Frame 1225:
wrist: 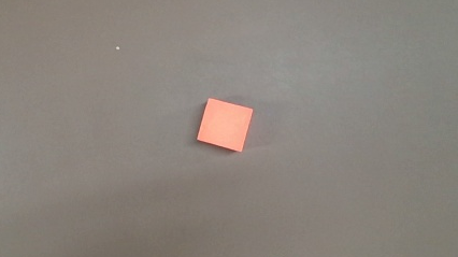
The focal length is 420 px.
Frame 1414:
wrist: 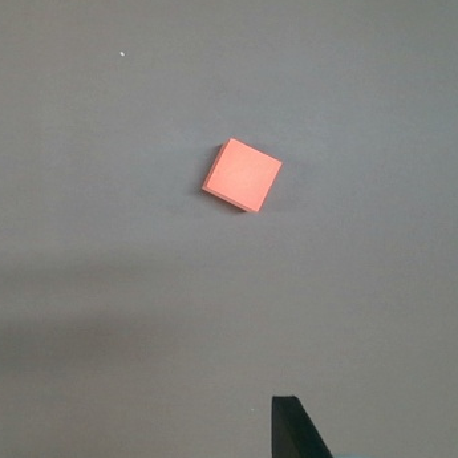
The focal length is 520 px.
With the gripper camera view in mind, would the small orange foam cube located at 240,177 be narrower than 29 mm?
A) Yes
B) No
B
